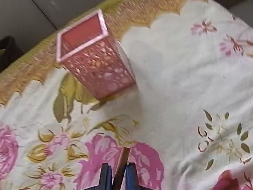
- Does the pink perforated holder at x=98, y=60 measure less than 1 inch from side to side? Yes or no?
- no
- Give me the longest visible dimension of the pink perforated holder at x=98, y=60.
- about 5.0 inches
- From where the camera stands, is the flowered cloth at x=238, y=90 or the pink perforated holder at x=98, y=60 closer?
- the flowered cloth
